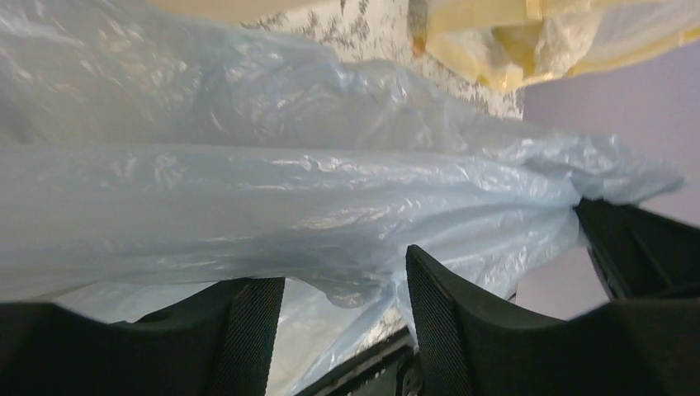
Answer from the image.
Query: Does the crinkled trash bag at pixel x=217, y=157 sit on the left-hand side of the gripper in this picture?
Result: yes
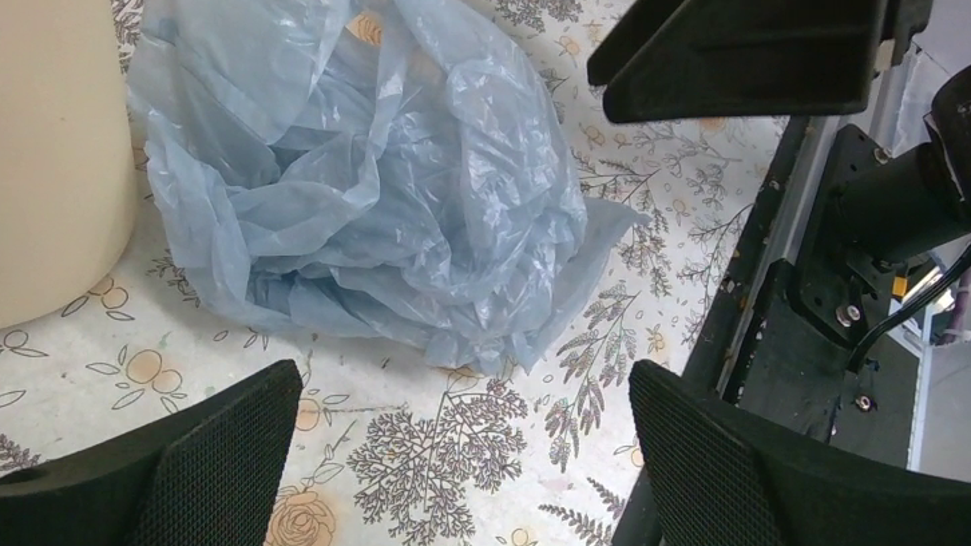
Query: Does the trash bag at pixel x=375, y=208 sit on the left-hand side of the gripper in this picture?
Result: yes
